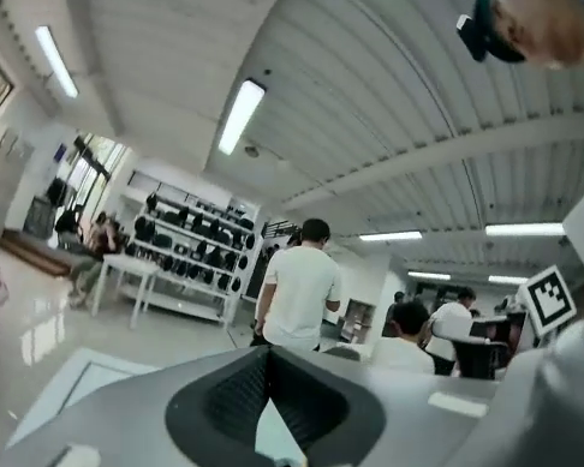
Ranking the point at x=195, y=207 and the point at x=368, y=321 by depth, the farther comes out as the point at x=368, y=321.
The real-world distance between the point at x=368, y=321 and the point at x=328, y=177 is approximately 13 ft.
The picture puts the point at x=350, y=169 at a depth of 9 ft.
